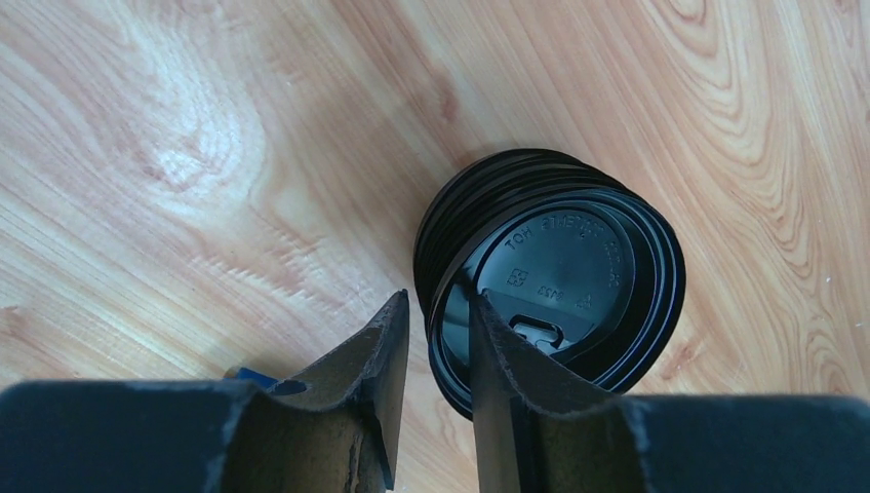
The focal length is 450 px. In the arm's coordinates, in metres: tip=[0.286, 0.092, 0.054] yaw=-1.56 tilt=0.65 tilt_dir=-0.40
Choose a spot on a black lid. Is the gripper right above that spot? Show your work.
Black lid: pixel (539, 233)
Where the gripper would land: (438, 302)
Offset right in the image ≈ 0.033 m
Offset up in the image ≈ 0.023 m
Image right, in the arm's axes = (cos(yaw), sin(yaw)) = (cos(-1.56), sin(-1.56)) = (0.011, -1.000)
Image up, in the arm's axes = (-sin(yaw), cos(yaw)) = (1.000, 0.011)
Move = offset right · image right + offset up · image up = 0.033 · (0.011, -1.000) + 0.023 · (1.000, 0.011) = (0.023, -0.033) m
Goal = tip + move = (0.286, 0.092) + (0.023, -0.033) = (0.309, 0.059) m
Length of the move = √(0.023² + (-0.033)²) = 0.040 m
Lined up (within 0.02 m)? 0.040 ≥ 0.02, so no
